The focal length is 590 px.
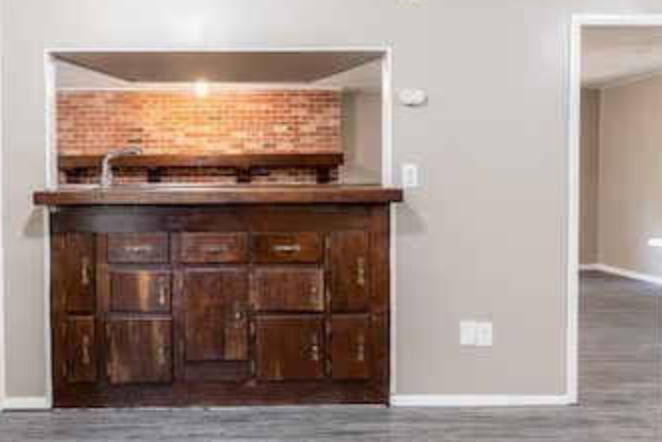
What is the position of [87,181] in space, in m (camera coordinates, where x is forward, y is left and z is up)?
(6.45, 2.81, 0.46)

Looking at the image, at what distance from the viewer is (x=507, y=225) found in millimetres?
3210

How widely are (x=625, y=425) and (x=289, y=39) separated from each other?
2427 mm

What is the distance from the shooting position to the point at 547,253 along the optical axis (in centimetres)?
324

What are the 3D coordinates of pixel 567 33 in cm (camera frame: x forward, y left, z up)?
(318, -116, 95)

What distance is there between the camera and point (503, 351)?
3.24 meters

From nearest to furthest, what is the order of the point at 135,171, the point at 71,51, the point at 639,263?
the point at 71,51 < the point at 135,171 < the point at 639,263

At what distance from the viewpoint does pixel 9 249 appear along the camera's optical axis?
278 cm

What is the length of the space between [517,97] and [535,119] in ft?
0.47

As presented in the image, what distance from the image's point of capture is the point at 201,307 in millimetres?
2897

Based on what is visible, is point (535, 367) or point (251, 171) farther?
point (251, 171)

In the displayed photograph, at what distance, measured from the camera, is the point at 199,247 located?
288 centimetres

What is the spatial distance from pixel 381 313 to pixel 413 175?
2.34 feet

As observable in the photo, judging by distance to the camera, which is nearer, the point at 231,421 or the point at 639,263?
the point at 231,421

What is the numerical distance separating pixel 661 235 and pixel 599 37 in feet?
10.1

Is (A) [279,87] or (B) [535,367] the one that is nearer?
(B) [535,367]

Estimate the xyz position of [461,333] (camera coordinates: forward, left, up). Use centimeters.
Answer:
(320, -63, -56)

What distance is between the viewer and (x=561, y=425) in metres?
3.03

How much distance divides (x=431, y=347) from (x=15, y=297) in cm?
213

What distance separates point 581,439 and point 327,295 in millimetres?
1261

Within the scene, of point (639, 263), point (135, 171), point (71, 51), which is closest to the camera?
point (71, 51)

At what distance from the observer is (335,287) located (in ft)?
9.87

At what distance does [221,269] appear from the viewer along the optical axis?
291 cm
